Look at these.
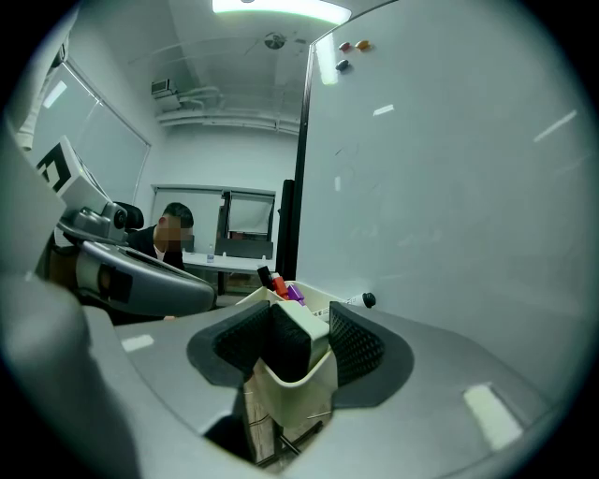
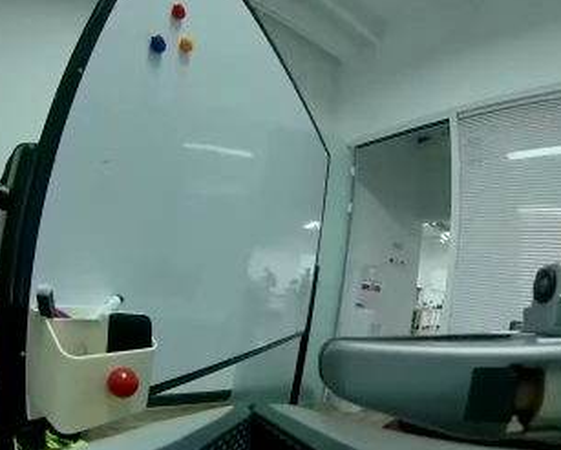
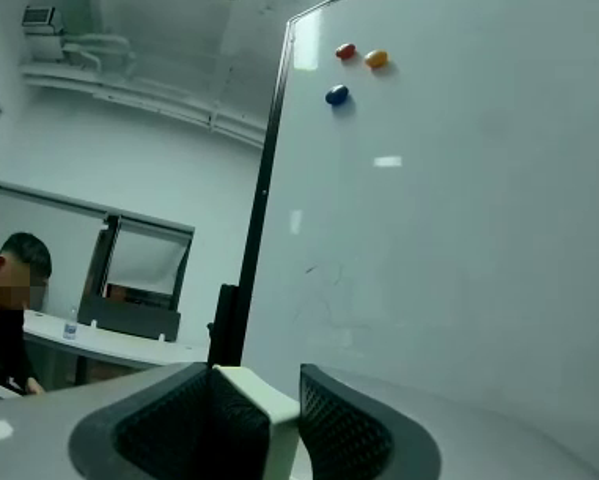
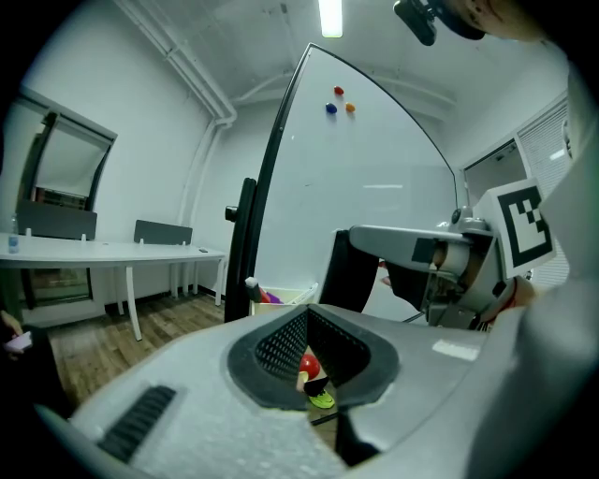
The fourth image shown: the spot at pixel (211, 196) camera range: 183 centimetres
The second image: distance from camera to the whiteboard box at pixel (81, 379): 19 centimetres
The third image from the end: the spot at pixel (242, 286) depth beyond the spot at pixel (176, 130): 22 centimetres
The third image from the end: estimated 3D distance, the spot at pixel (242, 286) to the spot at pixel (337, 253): 180 centimetres
